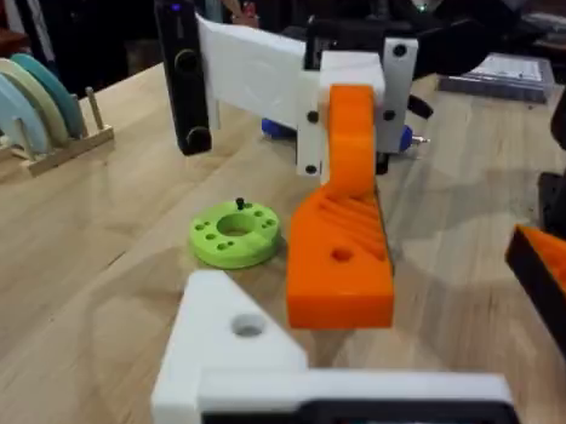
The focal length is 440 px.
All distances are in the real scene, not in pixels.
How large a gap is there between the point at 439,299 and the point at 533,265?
0.722ft

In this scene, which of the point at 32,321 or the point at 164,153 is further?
the point at 164,153

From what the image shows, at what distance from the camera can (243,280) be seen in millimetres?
404

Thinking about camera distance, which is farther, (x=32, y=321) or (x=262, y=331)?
(x=32, y=321)

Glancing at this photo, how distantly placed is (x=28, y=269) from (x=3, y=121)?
0.767ft

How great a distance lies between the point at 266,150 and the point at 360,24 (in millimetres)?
359

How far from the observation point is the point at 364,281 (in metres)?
0.15

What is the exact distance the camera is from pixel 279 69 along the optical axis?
0.963ft

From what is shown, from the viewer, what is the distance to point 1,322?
0.37m

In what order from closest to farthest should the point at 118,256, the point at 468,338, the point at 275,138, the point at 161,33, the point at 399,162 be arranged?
the point at 161,33 < the point at 468,338 < the point at 118,256 < the point at 399,162 < the point at 275,138

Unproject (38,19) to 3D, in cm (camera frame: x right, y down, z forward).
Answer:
(-135.3, -106.4, 253.2)

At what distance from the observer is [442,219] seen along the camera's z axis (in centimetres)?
47.9

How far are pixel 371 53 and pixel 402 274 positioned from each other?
231 mm

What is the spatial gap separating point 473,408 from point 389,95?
20.0cm

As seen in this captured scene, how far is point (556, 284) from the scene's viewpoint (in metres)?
0.18

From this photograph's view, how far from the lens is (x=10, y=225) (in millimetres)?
473

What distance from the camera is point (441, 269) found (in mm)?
415

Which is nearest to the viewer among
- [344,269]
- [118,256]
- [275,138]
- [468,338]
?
[344,269]

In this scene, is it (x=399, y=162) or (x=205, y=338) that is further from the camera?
(x=399, y=162)

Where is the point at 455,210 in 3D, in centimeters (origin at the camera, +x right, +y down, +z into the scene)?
(19.7, -0.2, 49.4)

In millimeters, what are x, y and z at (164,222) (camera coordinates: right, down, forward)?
(-125, 11, 475)

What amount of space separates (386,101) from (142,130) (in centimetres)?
47.7

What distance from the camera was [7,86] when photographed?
0.51 metres
